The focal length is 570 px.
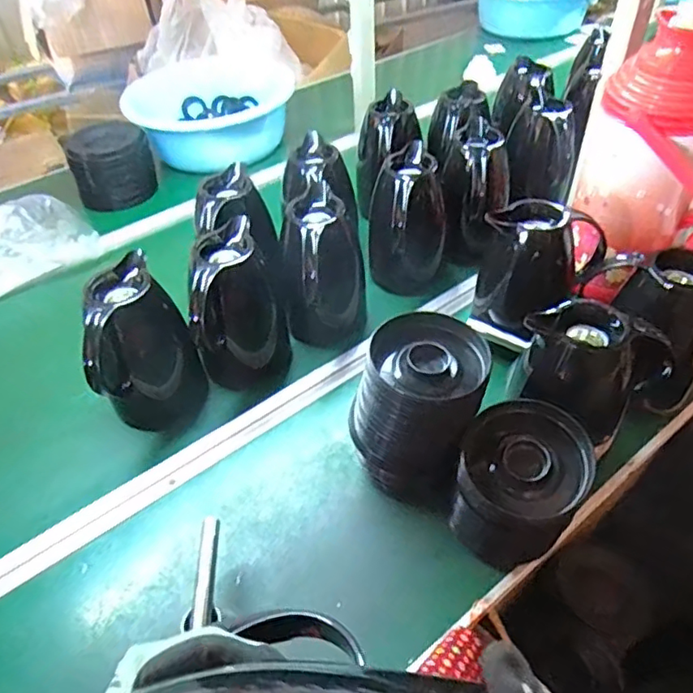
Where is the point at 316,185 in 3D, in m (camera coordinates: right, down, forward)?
(-0.043, -0.229, 0.815)

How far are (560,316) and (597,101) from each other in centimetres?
40.9

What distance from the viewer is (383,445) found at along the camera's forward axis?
2.064 feet

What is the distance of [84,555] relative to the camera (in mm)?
647

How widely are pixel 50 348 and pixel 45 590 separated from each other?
0.39 meters

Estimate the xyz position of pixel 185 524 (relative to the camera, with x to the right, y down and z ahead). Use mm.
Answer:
(-186, 206, 662)

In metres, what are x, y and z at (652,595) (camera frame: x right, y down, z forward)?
(0.376, 0.306, 0.705)

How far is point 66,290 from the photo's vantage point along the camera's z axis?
0.93m

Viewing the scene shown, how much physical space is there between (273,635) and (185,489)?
0.37 m

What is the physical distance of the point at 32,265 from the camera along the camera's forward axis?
3.338 feet

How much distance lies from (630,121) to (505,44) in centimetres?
125.1

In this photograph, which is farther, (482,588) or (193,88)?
(193,88)

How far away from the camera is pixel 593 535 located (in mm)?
825

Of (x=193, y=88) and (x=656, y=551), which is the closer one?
(x=656, y=551)

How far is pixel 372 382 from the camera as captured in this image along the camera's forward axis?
0.59 metres

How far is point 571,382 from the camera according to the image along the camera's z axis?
61.3 cm

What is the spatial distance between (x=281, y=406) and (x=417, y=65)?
826 mm

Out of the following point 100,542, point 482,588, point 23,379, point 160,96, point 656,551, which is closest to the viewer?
point 482,588

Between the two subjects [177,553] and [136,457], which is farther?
[136,457]

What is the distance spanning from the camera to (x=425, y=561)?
62.4 cm

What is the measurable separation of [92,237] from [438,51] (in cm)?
83.1

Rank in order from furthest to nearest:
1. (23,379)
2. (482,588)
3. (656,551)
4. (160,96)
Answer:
(160,96)
(23,379)
(656,551)
(482,588)

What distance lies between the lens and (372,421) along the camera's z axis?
61.6cm
